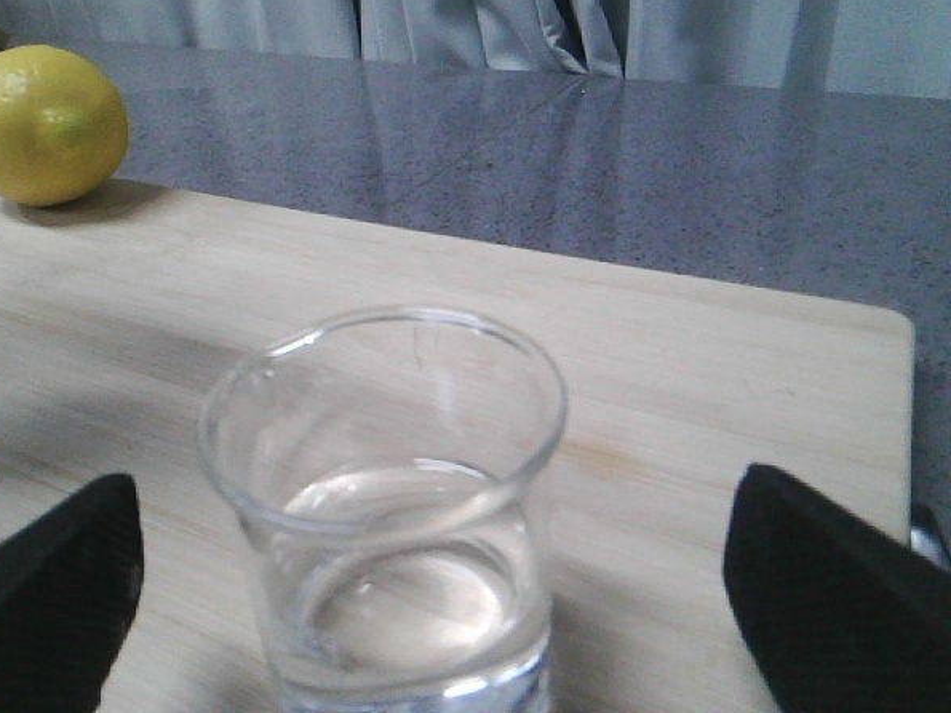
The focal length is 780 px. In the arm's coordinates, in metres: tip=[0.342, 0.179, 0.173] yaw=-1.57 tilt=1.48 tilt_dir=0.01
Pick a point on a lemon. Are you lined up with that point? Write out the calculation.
Lemon: at (35, 117)
Where the gripper would land if lowered vertically: (464, 684)
Error right in the image ≈ -0.152 m
Error up in the image ≈ 0.214 m
Image right, in the arm's axes = (cos(yaw), sin(yaw)) = (cos(-1.57), sin(-1.57)) = (0.001, -1.000)
Image up, in the arm's axes = (-sin(yaw), cos(yaw)) = (1.000, 0.001)
Move = error right × image right + error up × image up = -0.152 × (0.001, -1.000) + 0.214 × (1.000, 0.001) = (0.214, 0.152) m
New position = tip + move = (0.342, 0.179) + (0.214, 0.152) = (0.556, 0.331) m
Length of the move = √(0.214² + 0.152²) = 0.262 m
Lined up (within 0.02 m)? 0.262 ≥ 0.02, so no
